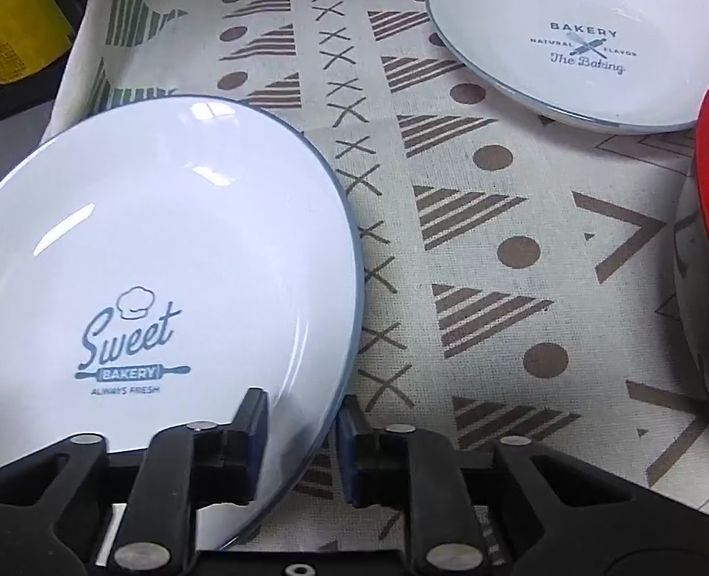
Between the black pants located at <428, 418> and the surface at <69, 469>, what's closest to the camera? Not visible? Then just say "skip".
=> skip
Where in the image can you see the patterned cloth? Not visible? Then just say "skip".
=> <428, 204>
